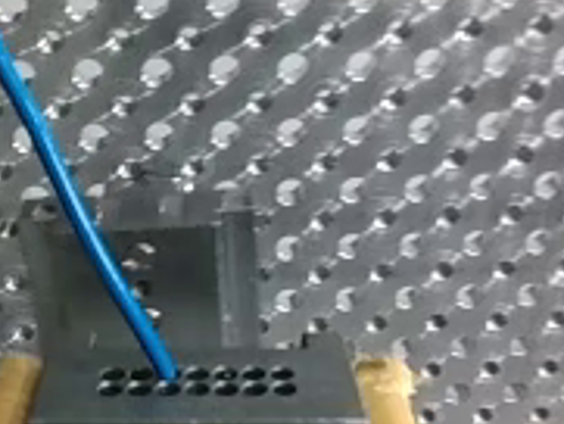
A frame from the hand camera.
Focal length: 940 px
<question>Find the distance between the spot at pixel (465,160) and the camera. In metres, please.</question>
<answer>~0.308 metres</answer>
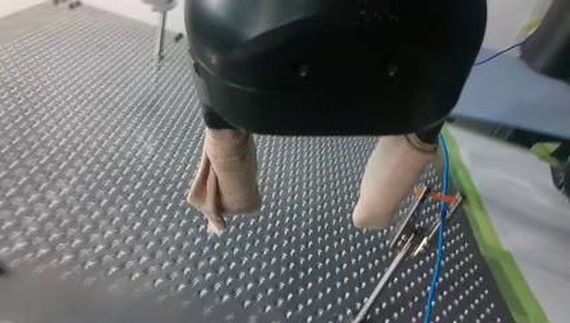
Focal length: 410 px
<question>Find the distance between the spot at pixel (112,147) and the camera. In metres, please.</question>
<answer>~0.495 metres</answer>
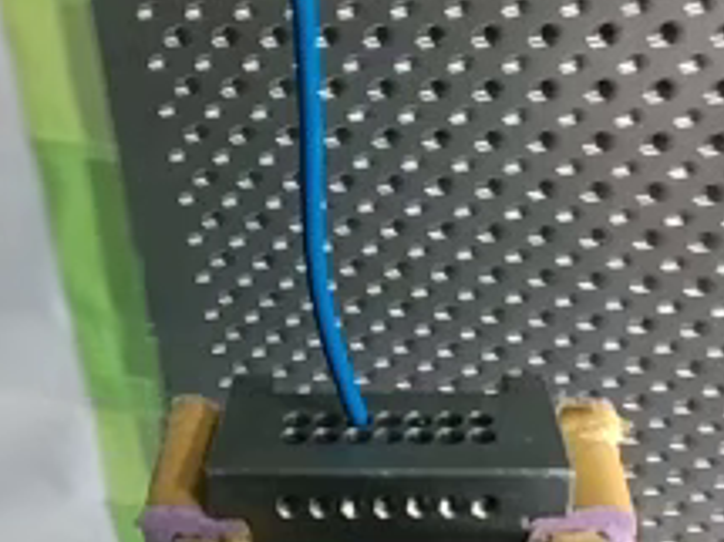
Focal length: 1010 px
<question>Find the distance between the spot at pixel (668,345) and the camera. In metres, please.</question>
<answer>~0.416 metres</answer>
